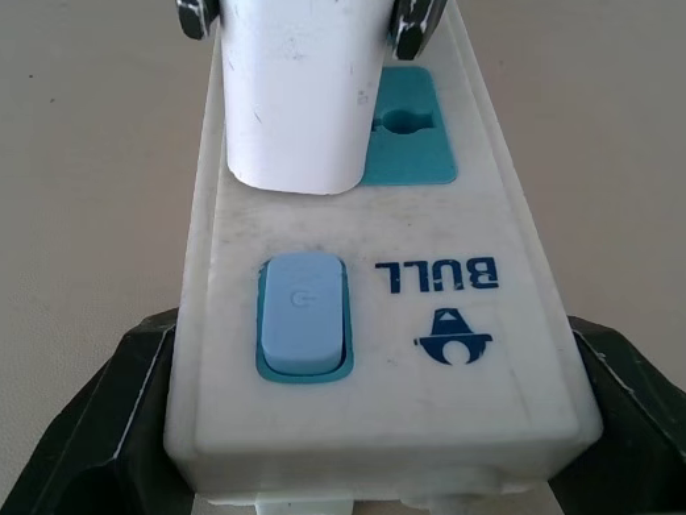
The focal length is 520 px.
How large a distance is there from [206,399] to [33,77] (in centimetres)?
14.2

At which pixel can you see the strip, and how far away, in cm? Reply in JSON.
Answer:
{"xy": [429, 352], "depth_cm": 7.2}

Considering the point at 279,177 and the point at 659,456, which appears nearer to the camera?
the point at 659,456

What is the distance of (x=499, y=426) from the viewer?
2.63 inches

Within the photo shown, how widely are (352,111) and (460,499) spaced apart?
0.195ft

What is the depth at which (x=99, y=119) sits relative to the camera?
5.88 inches

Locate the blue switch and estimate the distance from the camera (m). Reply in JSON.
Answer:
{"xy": [300, 315], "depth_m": 0.071}

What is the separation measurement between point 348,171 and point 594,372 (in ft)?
0.156

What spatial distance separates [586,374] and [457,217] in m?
0.031

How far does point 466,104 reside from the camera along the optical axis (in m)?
0.104

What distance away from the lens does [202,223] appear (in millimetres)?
84

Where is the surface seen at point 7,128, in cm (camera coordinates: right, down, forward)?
(-9.6, -3.7, 14.4)

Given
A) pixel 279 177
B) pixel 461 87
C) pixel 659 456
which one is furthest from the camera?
pixel 461 87

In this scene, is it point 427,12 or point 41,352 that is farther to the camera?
point 41,352

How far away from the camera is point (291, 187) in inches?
3.38

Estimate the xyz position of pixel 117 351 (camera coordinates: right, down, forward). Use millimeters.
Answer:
(-33, 14, 73)

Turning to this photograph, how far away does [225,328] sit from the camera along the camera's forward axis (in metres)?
0.073

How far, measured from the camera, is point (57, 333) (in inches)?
4.33

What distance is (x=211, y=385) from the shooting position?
6.8cm
